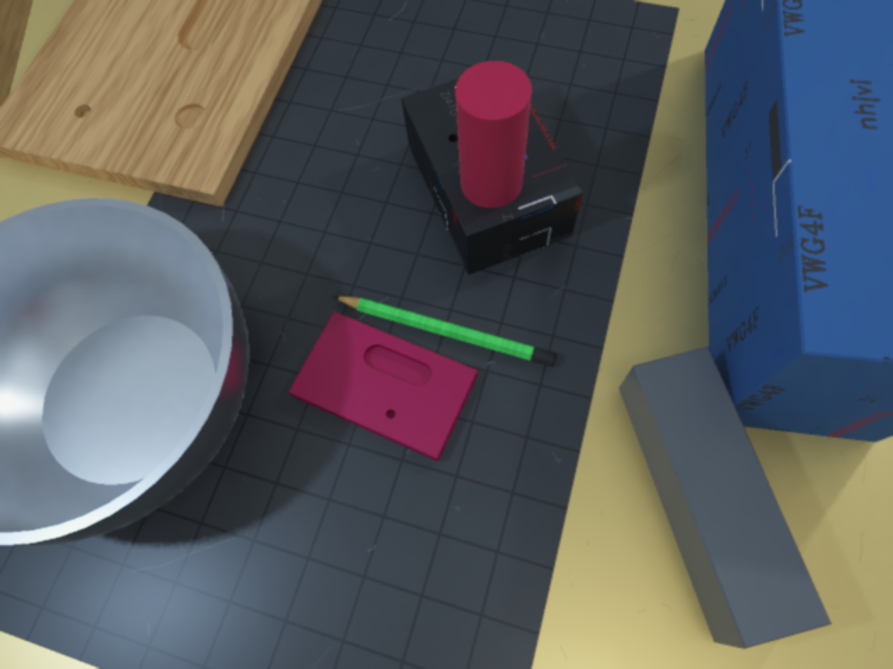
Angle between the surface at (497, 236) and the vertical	0°
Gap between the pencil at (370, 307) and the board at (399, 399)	7 mm
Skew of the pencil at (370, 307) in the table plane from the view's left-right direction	18°
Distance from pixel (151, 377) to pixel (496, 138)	214 mm
